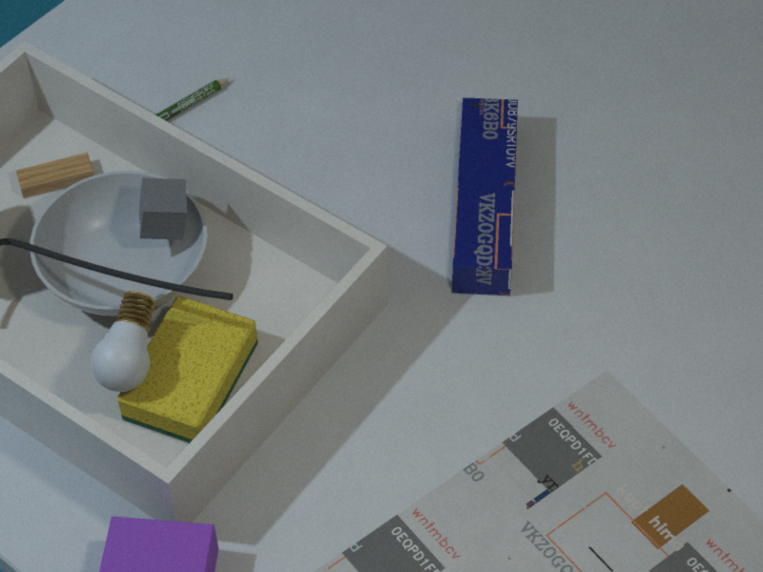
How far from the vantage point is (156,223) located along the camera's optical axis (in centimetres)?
142.4

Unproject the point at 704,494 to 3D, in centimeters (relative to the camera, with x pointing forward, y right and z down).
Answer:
(133.2, 23.9, 15.4)

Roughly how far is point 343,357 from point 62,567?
27.2 cm

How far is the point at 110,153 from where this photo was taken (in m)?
1.540

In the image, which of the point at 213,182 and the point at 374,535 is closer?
the point at 374,535

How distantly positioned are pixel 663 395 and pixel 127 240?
45.2 centimetres

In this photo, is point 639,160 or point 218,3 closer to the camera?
point 639,160

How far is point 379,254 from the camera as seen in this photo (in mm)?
1378

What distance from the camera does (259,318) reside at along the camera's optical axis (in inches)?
56.38

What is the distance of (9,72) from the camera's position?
1510 mm

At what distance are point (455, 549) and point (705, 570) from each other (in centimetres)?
18.0

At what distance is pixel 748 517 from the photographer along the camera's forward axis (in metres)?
1.320

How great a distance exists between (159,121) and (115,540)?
367 mm

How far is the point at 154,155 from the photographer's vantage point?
58.94 inches

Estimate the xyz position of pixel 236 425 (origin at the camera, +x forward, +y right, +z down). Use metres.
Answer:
(1.308, -0.106, 0.102)

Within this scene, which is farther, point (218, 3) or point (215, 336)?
point (218, 3)

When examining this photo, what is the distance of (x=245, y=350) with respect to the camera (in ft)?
4.565
